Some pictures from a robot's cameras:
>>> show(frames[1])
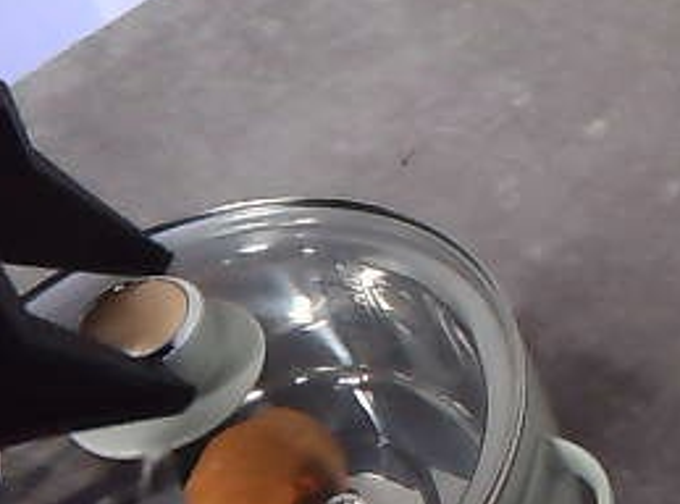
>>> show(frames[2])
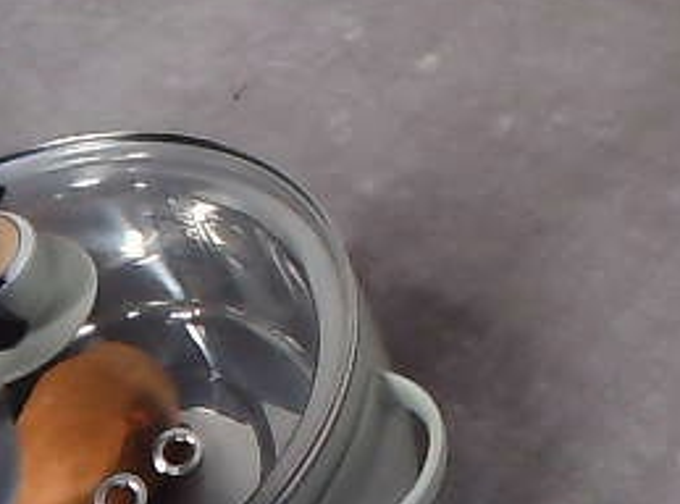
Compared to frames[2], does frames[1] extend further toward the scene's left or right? left
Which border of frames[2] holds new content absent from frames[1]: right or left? right
